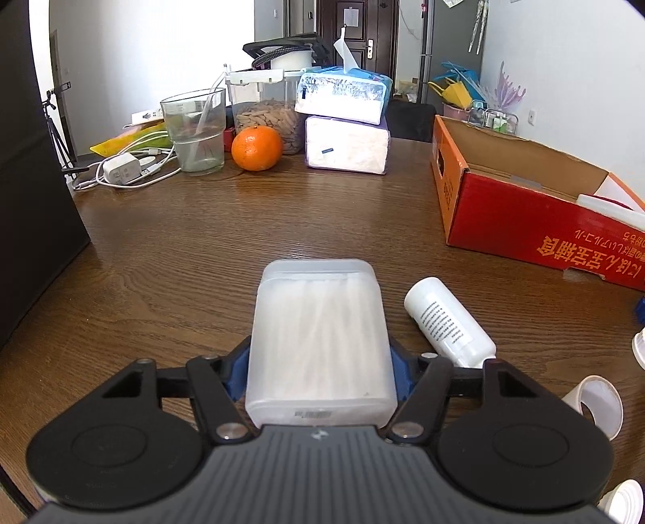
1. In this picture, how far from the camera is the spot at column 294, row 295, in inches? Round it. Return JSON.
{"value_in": 5}
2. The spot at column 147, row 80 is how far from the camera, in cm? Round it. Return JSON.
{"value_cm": 213}
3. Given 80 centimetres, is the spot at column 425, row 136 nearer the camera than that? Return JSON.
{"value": false}
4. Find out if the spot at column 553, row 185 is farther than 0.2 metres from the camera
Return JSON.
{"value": true}
